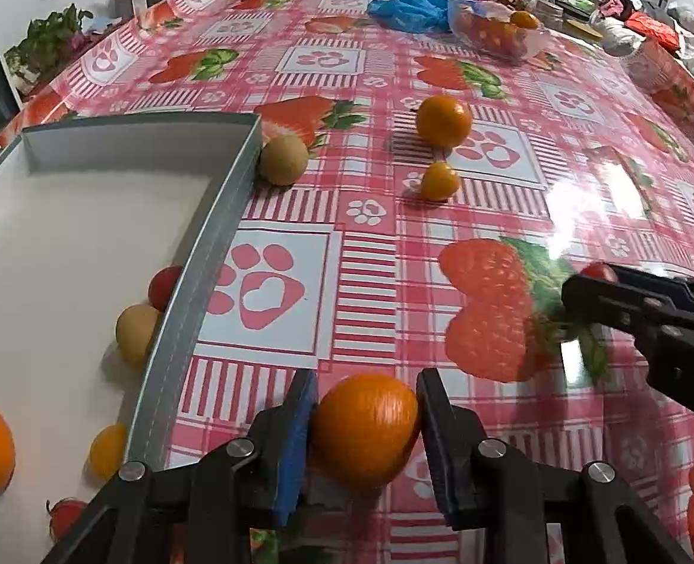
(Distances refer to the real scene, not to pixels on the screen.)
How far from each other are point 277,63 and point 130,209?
0.649ft

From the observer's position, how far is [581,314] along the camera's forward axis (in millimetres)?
138

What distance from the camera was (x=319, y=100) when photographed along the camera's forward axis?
0.809 feet

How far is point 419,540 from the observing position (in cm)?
10.3

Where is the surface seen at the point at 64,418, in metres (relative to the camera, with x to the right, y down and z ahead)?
(-0.122, 0.057, 0.114)

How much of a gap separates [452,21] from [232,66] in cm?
25.2

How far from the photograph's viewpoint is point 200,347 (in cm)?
14.2

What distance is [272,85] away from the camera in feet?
0.85

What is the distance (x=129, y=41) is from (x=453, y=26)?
380mm

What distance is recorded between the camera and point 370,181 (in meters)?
0.20

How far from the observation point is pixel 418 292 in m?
0.16

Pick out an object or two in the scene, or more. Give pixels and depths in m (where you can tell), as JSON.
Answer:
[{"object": "round orange mandarin", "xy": [364, 428], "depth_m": 0.093}, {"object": "white tray", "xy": [198, 259], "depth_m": 0.131}, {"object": "red cherry tomato", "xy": [165, 287]}, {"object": "glossy pink strawberry-print tablecloth", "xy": [376, 259], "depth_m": 0.168}, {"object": "small yellow-orange kumquat", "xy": [107, 450], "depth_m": 0.094}, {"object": "tan round fruit", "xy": [136, 333], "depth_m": 0.116}]

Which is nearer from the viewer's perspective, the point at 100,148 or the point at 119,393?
the point at 119,393

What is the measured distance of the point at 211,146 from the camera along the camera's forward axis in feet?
0.61

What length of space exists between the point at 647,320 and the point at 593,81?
42.5 cm

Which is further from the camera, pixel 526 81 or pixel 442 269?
pixel 526 81

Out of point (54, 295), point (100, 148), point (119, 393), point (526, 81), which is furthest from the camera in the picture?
point (526, 81)

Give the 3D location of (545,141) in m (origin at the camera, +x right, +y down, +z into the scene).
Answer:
(0.151, -0.109, 0.238)
